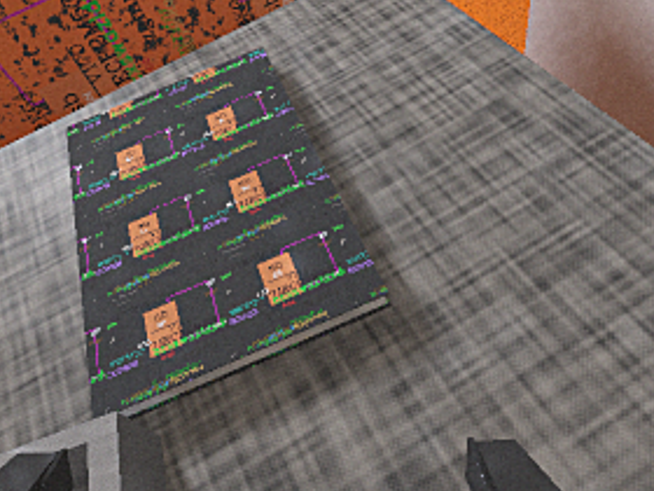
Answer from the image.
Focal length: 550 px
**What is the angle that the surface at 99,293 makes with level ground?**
0°

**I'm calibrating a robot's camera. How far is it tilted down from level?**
55°

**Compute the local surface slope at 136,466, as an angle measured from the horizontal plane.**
90°

